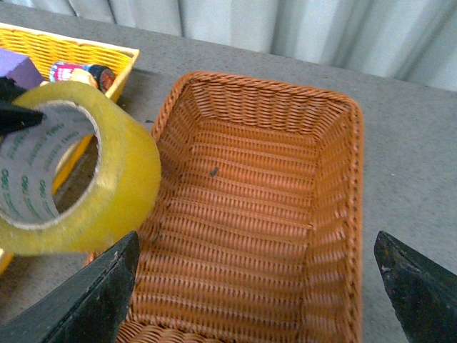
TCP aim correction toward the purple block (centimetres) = left: 29.9, then up: 0.6
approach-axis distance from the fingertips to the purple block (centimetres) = 33.0
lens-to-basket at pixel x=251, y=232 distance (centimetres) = 32.3
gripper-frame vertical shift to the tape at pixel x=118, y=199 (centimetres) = down: 2.6
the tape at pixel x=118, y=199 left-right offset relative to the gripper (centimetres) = left: 7.3
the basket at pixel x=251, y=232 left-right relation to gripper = right
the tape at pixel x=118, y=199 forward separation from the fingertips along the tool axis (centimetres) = 6.0
